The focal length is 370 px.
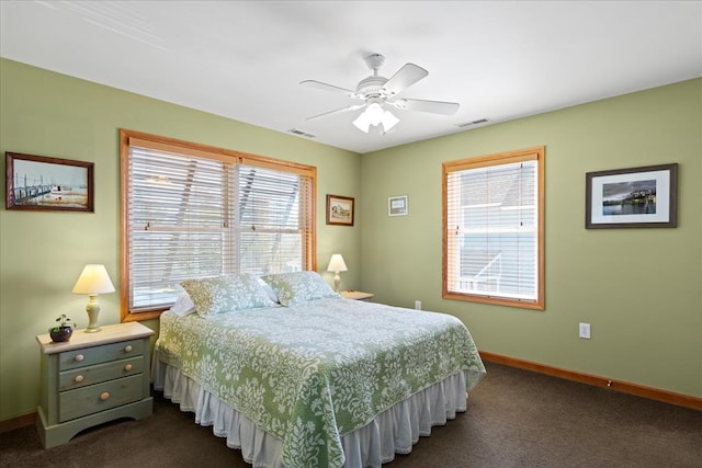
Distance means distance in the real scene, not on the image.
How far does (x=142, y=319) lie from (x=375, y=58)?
2812 mm

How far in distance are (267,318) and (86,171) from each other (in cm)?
182

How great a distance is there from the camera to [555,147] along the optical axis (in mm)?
3559

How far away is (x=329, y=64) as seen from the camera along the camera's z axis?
262 centimetres

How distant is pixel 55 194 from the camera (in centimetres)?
275

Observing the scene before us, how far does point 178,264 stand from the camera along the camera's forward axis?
11.3 ft

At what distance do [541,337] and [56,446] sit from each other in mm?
3953

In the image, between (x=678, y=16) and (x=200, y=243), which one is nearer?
(x=678, y=16)

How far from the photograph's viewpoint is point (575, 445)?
237cm

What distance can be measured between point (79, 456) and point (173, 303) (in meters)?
1.35

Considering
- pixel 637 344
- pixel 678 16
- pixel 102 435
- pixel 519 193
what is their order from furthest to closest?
pixel 519 193, pixel 637 344, pixel 102 435, pixel 678 16

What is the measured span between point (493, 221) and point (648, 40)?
205 cm

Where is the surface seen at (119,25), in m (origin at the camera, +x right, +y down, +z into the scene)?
(-1.36, -1.22, 2.17)

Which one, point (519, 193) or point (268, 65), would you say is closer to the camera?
point (268, 65)

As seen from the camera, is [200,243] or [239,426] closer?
[239,426]

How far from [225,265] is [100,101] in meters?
1.77

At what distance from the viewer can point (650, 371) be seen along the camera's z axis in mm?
3045

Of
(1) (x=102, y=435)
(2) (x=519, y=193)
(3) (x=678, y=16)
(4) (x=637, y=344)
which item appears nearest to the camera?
(3) (x=678, y=16)

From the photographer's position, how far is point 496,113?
365cm

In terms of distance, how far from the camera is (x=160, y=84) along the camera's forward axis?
2.99 m

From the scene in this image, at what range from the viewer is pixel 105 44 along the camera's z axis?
2.38m

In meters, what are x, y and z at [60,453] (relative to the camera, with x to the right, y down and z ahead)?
(-1.77, 1.34, 2.28)

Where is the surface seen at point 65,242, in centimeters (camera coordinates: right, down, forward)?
(-215, 7, 279)
